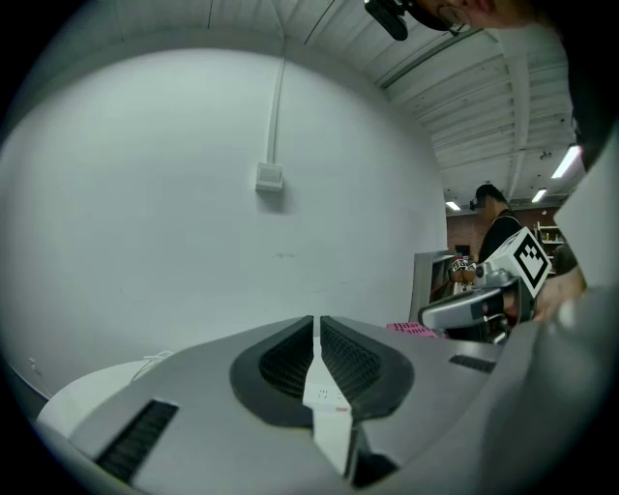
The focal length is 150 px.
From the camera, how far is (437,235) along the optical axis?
1208 mm

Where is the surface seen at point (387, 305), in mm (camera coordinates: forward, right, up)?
(795, 465, -362)

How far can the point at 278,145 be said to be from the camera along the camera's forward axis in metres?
0.483

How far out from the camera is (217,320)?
396 millimetres

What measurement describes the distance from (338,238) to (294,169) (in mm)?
328

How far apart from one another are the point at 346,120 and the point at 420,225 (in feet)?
3.010

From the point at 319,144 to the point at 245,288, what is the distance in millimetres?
652

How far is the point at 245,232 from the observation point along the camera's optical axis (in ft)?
1.451

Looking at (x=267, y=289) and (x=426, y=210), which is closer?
(x=267, y=289)

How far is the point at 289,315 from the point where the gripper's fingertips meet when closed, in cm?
45.7

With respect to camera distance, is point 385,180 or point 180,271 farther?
point 385,180

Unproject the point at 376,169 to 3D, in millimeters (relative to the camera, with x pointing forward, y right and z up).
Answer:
(736, 375, 443)

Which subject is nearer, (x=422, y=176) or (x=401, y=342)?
(x=401, y=342)

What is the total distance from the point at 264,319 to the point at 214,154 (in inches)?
23.33

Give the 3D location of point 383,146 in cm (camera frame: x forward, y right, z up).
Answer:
(78.3, 47.2, 65.7)

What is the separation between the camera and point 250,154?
1.438 ft

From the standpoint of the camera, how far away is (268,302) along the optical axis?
1.564ft

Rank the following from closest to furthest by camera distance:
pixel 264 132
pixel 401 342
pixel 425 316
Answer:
pixel 401 342, pixel 425 316, pixel 264 132

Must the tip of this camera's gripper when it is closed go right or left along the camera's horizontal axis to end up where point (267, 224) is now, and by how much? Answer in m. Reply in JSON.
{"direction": "left", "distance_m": 0.155}

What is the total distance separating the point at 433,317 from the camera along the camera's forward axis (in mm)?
128

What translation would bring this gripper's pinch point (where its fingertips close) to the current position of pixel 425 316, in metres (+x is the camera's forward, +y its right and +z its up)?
(0.028, 0.128, -0.030)

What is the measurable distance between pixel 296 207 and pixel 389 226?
0.570 metres

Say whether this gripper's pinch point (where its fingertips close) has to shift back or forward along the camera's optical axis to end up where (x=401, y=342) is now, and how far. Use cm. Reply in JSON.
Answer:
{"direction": "back", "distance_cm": 5.3}

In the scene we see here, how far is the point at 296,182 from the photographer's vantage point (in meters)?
0.521

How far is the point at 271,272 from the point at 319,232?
0.237 meters

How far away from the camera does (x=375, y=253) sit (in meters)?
0.725

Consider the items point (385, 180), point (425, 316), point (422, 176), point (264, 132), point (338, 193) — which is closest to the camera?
point (425, 316)
